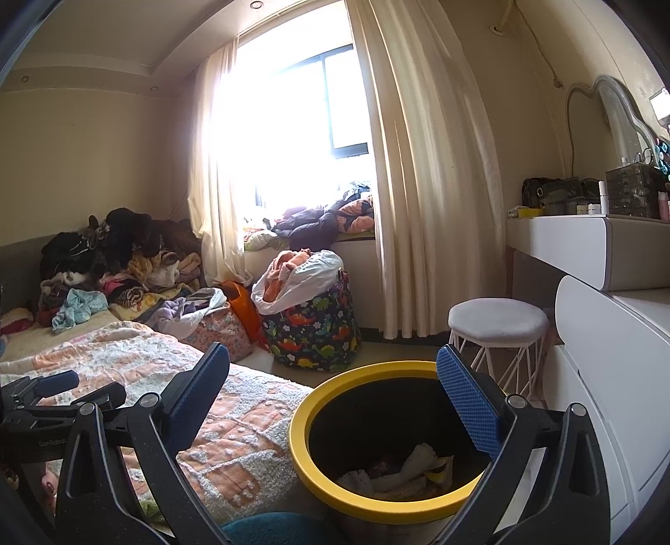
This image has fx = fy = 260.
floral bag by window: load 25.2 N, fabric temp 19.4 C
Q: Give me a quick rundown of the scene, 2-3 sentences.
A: It's a cluttered bedroom with clothes heaped on the bed and along the windowsill, plus stuffed bags on the floor by the window. A yellow-rimmed bin with some fabric-like items inside sits in front, with a padded stool and a white dressing table to the right. Black gripper arms show at the left and right of the frame.
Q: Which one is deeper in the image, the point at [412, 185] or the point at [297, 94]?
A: the point at [297, 94]
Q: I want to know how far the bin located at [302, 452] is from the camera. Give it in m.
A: about 0.22 meters
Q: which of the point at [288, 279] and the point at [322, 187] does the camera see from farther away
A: the point at [322, 187]
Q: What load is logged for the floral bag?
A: The floral bag's logged load is 25.2 N.
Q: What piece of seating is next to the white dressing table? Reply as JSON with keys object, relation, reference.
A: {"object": "round padded stool", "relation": "next to", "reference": "white dressing table"}
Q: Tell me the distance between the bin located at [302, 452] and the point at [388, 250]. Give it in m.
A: about 1.14 meters
